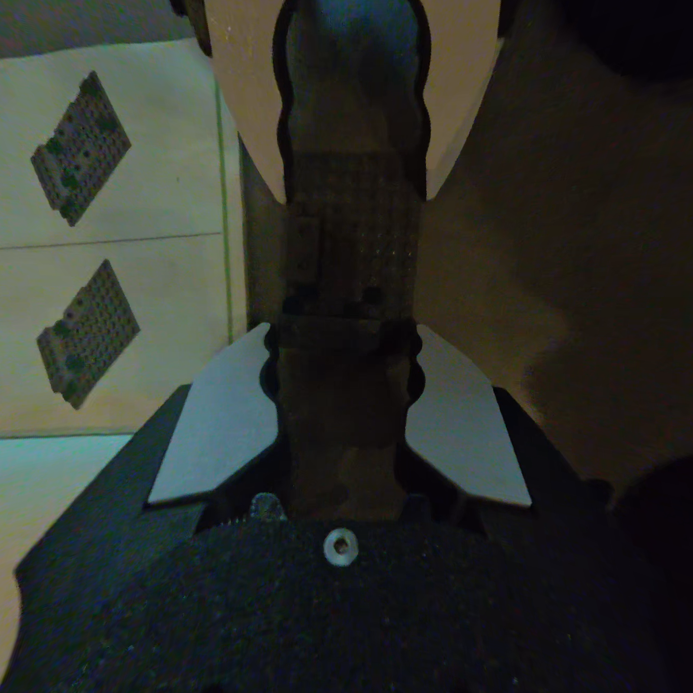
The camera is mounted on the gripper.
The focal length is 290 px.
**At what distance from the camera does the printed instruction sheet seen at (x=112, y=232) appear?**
15.0 cm

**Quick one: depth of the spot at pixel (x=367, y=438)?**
14.9 cm

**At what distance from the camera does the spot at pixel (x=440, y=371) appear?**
9.7 cm

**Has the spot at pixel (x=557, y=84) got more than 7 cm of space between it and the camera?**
yes

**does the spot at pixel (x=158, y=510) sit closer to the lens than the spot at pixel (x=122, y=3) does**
yes

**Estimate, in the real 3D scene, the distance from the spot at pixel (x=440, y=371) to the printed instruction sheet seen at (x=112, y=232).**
17.5 cm

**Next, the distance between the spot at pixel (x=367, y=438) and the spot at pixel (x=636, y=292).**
14.9 cm

